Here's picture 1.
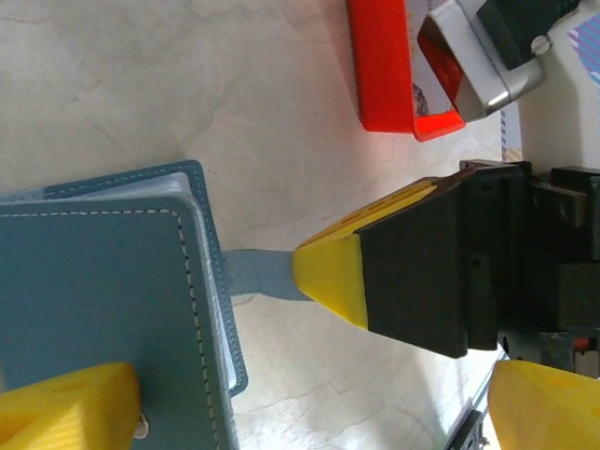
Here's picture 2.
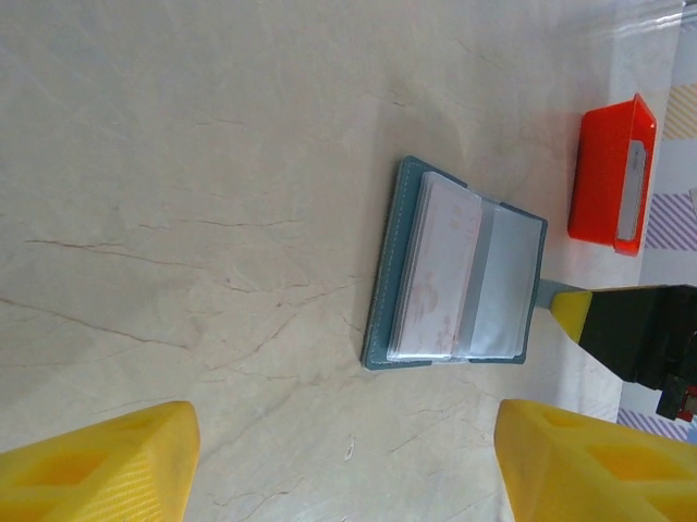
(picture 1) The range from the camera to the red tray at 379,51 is 0.24 m.
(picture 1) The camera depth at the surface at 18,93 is 0.13 m.
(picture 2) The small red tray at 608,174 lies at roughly 0.36 m from the camera.
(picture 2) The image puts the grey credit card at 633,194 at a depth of 0.38 m.
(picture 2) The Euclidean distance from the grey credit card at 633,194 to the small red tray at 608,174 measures 0.05 m.
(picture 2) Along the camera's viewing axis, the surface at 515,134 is 0.29 m out.
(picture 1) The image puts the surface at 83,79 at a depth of 0.14 m.
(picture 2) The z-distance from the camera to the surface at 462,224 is 0.23 m.
